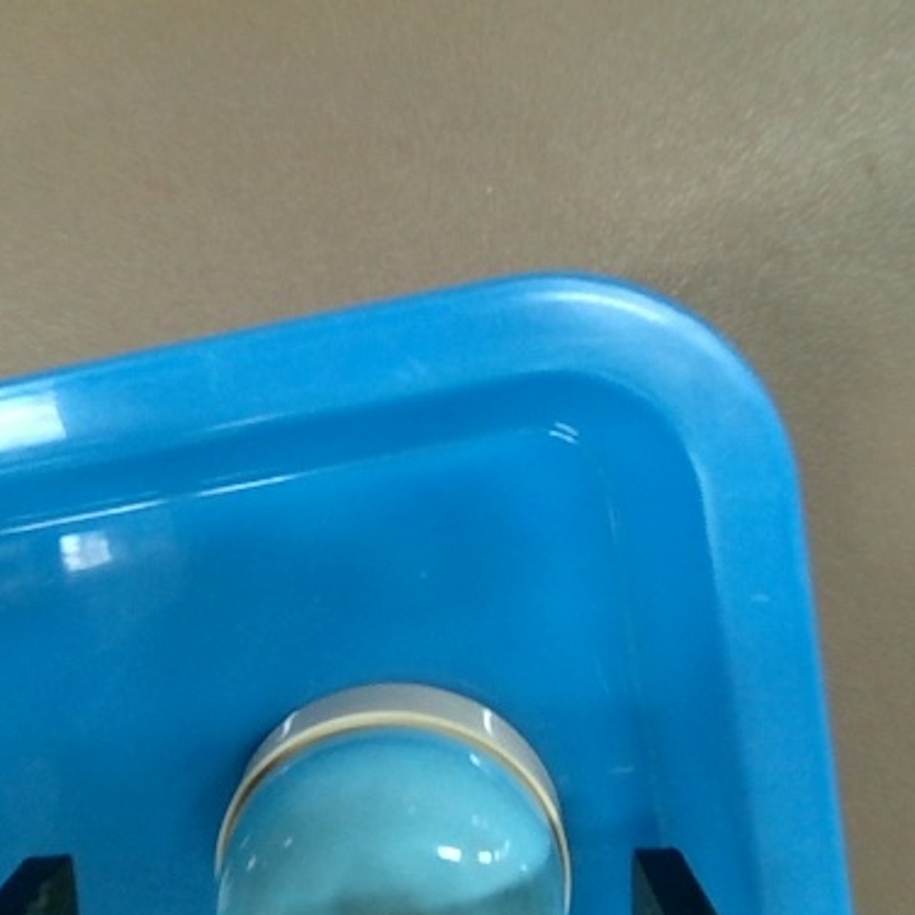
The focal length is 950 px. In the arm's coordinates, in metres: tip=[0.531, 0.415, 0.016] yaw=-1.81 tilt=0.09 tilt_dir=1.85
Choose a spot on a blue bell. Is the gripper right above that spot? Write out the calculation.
Blue bell: at (390, 848)
Where the gripper would land: (354, 869)
Offset right in the picture ≈ 0.008 m
Offset up in the picture ≈ 0.012 m
Picture right, in the arm's axes = (cos(yaw), sin(yaw)) = (cos(-1.81), sin(-1.81)) = (-0.237, -0.972)
Picture up, in the arm's axes = (-sin(yaw), cos(yaw)) = (0.972, -0.237)
Move = offset right × picture right + offset up × picture up = 0.008 × (-0.237, -0.972) + 0.012 × (0.972, -0.237) = (0.010, -0.011) m
Target = tip + move = (0.531, 0.415) + (0.010, -0.011) = (0.541, 0.404) m
Distance to move = √(0.010² + (-0.011)²) = 0.015 m
Lined up (within 0.02 m)? 0.015 < 0.02, so yes
